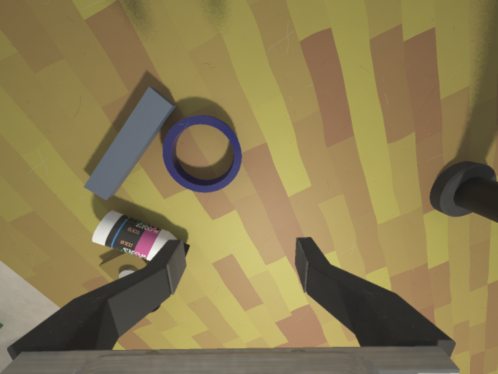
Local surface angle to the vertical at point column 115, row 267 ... 90 degrees
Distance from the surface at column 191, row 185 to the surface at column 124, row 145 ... 8.8 centimetres
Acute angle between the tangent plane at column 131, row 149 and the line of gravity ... 90 degrees
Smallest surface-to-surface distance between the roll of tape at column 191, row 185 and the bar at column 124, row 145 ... 1.2 centimetres
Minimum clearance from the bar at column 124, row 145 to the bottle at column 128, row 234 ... 1.7 centimetres
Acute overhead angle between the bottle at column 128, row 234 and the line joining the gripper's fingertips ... 31 degrees
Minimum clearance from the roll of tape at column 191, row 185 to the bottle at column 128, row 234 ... 7.7 centimetres
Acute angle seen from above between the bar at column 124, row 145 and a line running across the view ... 49 degrees
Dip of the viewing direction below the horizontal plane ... 68 degrees
